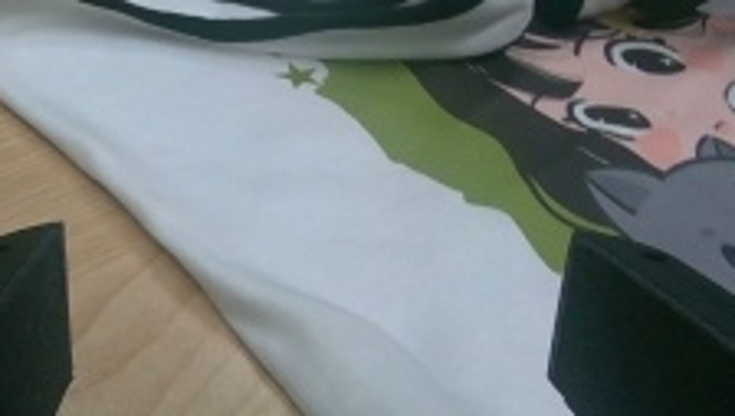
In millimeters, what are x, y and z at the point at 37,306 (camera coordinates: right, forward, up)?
(-41, 83, -12)

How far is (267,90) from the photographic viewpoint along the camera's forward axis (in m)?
0.21

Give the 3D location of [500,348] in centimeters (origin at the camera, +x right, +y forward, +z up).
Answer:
(2.8, 16.2, -3.1)

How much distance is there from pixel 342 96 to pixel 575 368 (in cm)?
13.0

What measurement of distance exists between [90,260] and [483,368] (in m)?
0.09

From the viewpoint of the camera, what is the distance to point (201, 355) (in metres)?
0.15

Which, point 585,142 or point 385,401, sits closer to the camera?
point 385,401

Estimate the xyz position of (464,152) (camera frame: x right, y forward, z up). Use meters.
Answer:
(0.026, 0.207, 0.016)

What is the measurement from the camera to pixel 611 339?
9.4 centimetres

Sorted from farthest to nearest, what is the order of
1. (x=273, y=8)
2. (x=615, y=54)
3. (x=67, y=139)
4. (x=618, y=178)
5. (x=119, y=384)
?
(x=615, y=54) → (x=273, y=8) → (x=618, y=178) → (x=67, y=139) → (x=119, y=384)

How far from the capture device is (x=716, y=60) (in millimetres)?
265

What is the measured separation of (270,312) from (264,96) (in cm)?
7.8

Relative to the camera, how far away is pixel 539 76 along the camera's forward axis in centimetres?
24.2

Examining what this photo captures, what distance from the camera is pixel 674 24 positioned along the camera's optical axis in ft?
0.93

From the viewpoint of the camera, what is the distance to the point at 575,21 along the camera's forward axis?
269 mm

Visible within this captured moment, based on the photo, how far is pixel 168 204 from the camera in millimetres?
167

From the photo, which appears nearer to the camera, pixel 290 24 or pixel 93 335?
pixel 93 335

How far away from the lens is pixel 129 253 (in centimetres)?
16.1

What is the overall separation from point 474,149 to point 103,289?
110 millimetres

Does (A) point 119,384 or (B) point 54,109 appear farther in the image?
(B) point 54,109

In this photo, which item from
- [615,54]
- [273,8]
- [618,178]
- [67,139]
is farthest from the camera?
[615,54]

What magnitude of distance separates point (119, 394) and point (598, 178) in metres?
0.14

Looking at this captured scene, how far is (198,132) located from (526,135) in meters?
0.10
